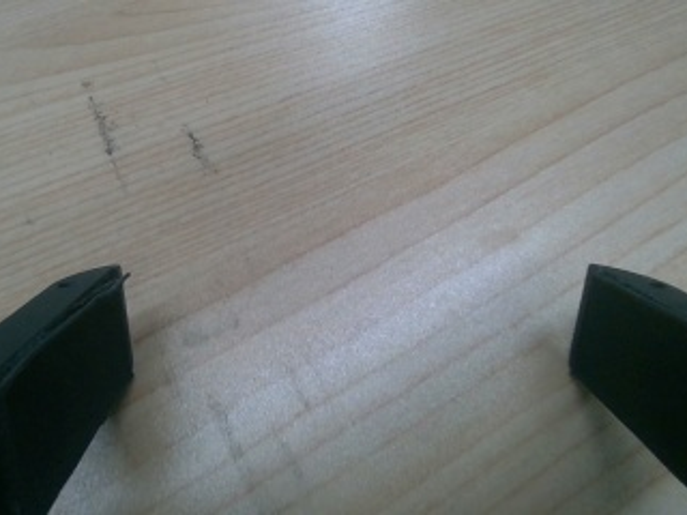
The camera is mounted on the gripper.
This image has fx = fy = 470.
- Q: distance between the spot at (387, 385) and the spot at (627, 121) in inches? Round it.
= 4
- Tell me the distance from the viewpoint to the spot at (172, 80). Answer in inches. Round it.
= 5
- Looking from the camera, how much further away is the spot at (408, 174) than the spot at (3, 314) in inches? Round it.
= 1
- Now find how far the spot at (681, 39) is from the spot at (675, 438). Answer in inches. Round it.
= 5
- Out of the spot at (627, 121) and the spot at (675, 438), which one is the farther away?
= spot at (627, 121)
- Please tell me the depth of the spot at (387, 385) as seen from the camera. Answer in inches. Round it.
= 4
